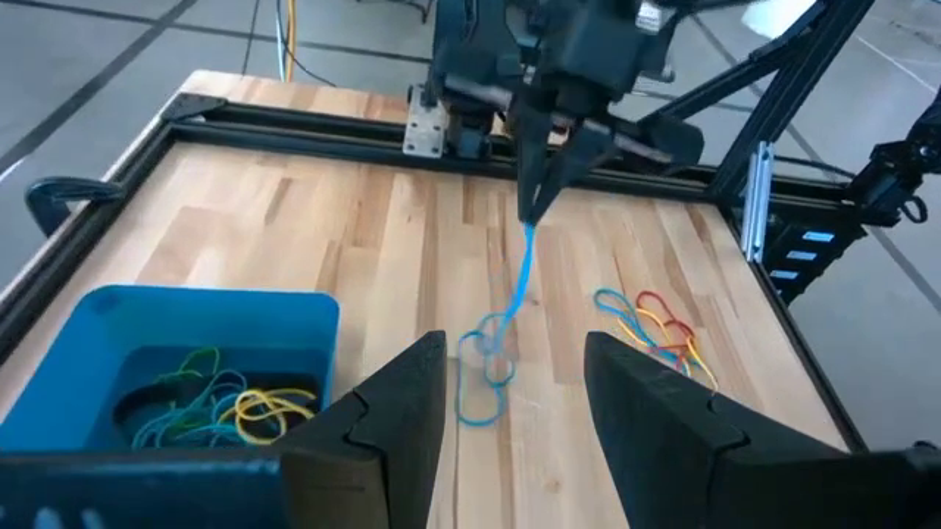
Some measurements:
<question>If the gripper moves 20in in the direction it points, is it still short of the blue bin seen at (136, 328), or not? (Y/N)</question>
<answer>N.</answer>
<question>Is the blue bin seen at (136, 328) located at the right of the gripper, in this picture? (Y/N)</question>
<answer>N.</answer>
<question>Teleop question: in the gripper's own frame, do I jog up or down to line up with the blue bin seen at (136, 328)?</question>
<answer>Down.</answer>
